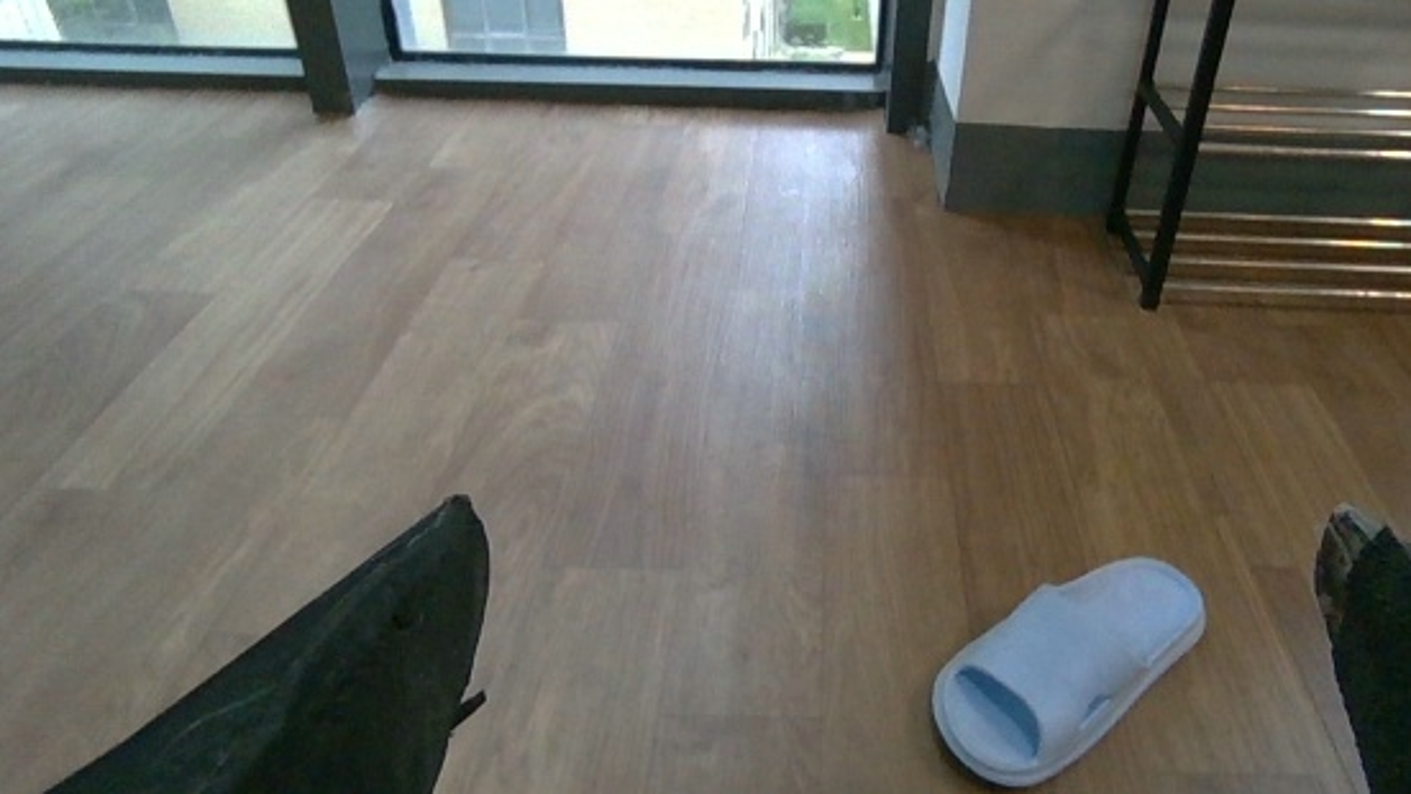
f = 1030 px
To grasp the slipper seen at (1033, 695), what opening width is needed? 8.8 centimetres
